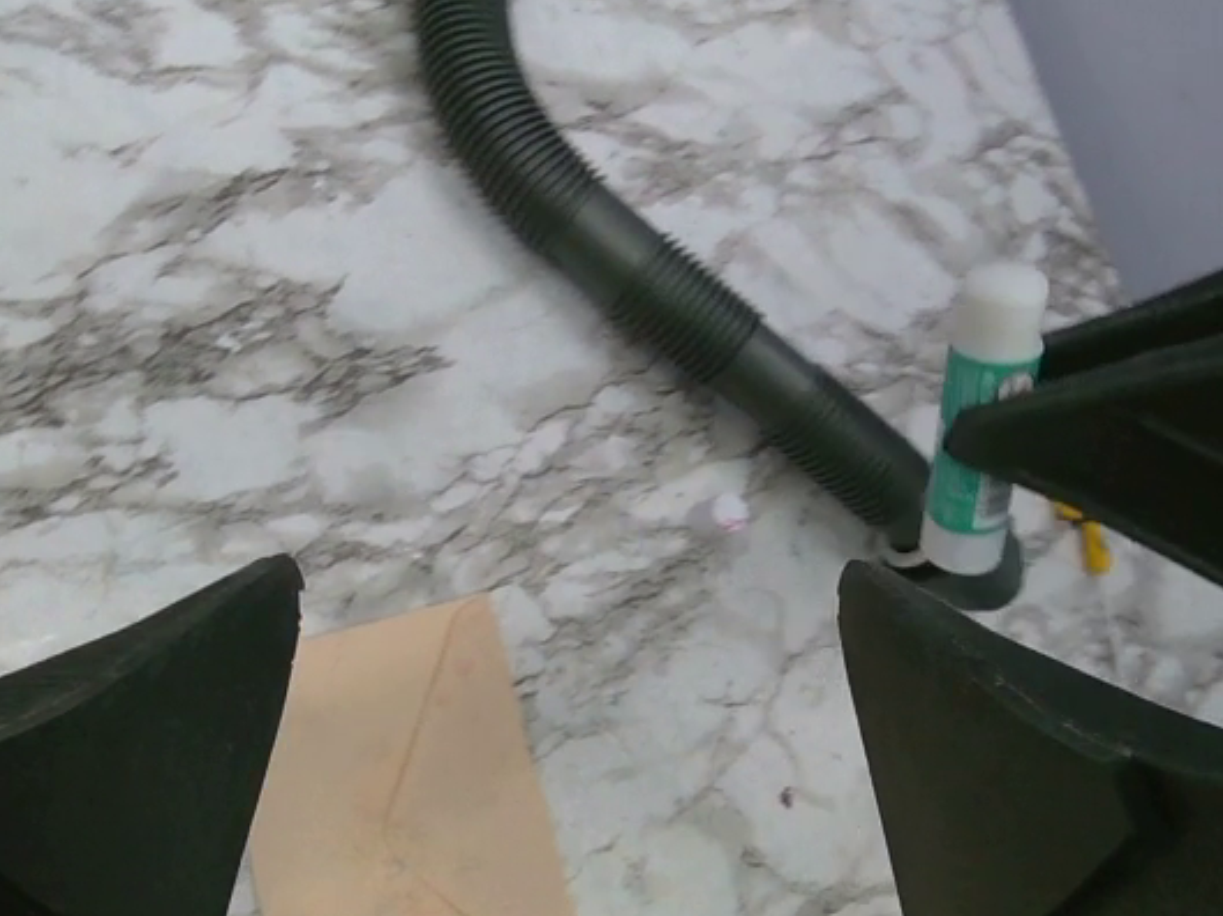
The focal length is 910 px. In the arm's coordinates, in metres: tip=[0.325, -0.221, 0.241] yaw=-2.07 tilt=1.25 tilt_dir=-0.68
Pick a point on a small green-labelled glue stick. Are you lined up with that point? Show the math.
Small green-labelled glue stick: pixel (995, 357)
Going straight down, the gripper lands at: (302, 692)
Offset right in the image ≈ 0.096 m
Offset up in the image ≈ 0.057 m
Image right, in the arm's axes = (cos(yaw), sin(yaw)) = (cos(-2.07), sin(-2.07)) = (-0.479, -0.878)
Image up, in the arm's axes = (-sin(yaw), cos(yaw)) = (0.878, -0.479)
Move = offset right × image right + offset up × image up = 0.096 × (-0.479, -0.878) + 0.057 × (0.878, -0.479) = (0.004, -0.112) m
New position = tip + move = (0.325, -0.221) + (0.004, -0.112) = (0.329, -0.333) m
Distance to move = √(0.004² + (-0.112)²) = 0.112 m
Lined up (within 0.02 m)? 0.112 ≥ 0.02, so no
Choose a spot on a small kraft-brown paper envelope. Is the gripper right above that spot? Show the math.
Small kraft-brown paper envelope: pixel (408, 873)
Going straight down, the gripper lands at: (302, 692)
Offset right in the image ≈ 0.045 m
Offset up in the image ≈ -0.064 m
Image right, in the arm's axes = (cos(yaw), sin(yaw)) = (cos(-2.07), sin(-2.07)) = (-0.479, -0.878)
Image up, in the arm's axes = (-sin(yaw), cos(yaw)) = (0.878, -0.479)
Move = offset right × image right + offset up × image up = 0.045 × (-0.479, -0.878) + (-0.064) × (0.878, -0.479) = (-0.078, -0.009) m
New position = tip + move = (0.325, -0.221) + (-0.078, -0.009) = (0.247, -0.230) m
Distance to move = √((-0.078)² + (-0.009)²) = 0.079 m
Lined up (within 0.02 m)? 0.079 ≥ 0.02, so no
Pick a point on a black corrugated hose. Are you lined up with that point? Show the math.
Black corrugated hose: pixel (537, 183)
Going straight down, the gripper lands at: (302, 692)
Offset right in the image ≈ 0.069 m
Offset up in the image ≈ 0.222 m
Image right, in the arm's axes = (cos(yaw), sin(yaw)) = (cos(-2.07), sin(-2.07)) = (-0.479, -0.878)
Image up, in the arm's axes = (-sin(yaw), cos(yaw)) = (0.878, -0.479)
Move = offset right × image right + offset up × image up = 0.069 × (-0.479, -0.878) + 0.222 × (0.878, -0.479) = (0.162, -0.167) m
New position = tip + move = (0.325, -0.221) + (0.162, -0.167) = (0.487, -0.388) m
Distance to move = √(0.162² + (-0.167)²) = 0.233 m
Lined up (within 0.02 m)? 0.233 ≥ 0.02, so no
